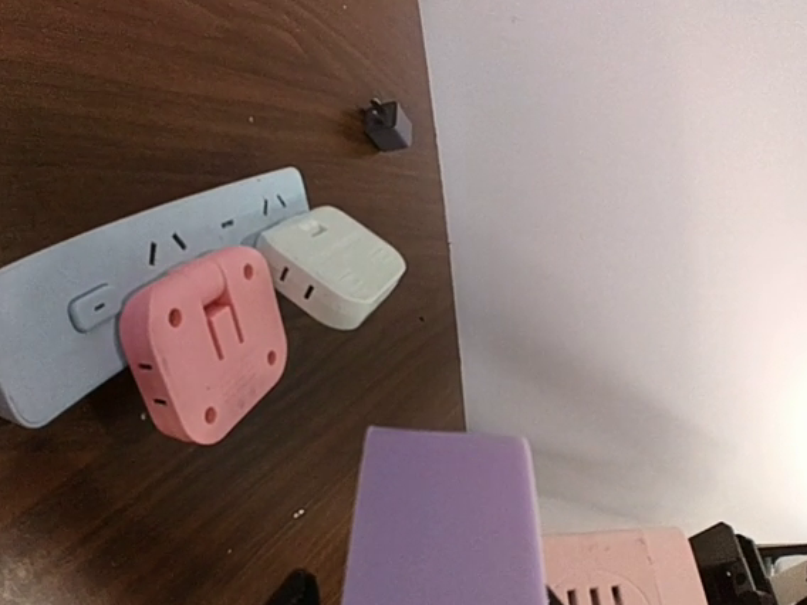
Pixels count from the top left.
To grab the pink plug @ (203, 340), should the gripper head left or right in the camera's view? left
After an up-down flip of the picture, where would the white plug @ (336, 269) sit relative to the pink plug @ (203, 340): right or left? right
